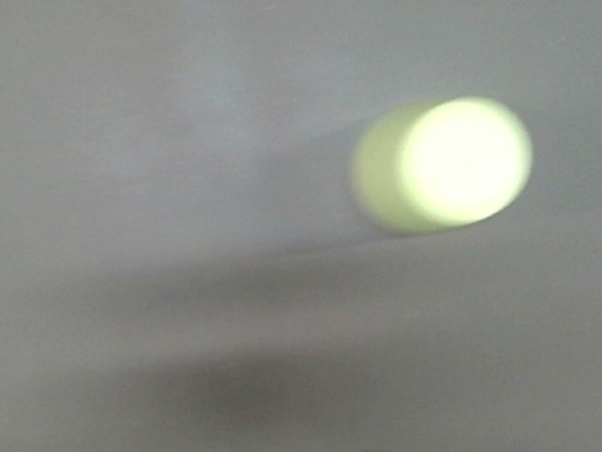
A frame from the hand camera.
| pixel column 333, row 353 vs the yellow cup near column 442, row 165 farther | pixel column 333, row 353 |
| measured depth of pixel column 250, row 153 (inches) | 14 |
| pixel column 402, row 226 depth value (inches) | 14 |
